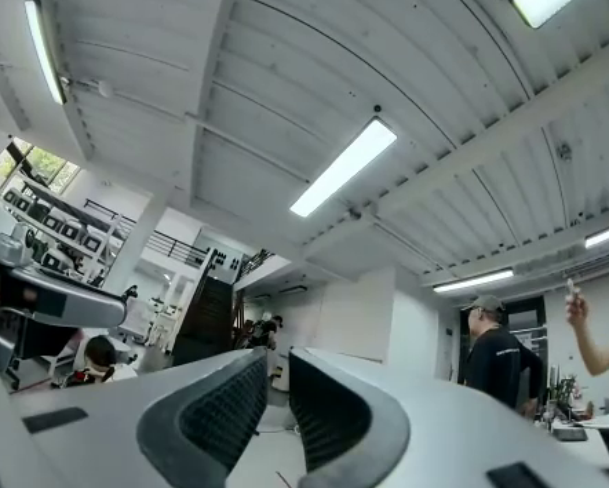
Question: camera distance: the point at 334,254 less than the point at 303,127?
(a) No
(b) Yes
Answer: (a) No

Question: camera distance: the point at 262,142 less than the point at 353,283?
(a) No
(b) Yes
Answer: (b) Yes

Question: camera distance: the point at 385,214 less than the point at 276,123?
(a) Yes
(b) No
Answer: (b) No

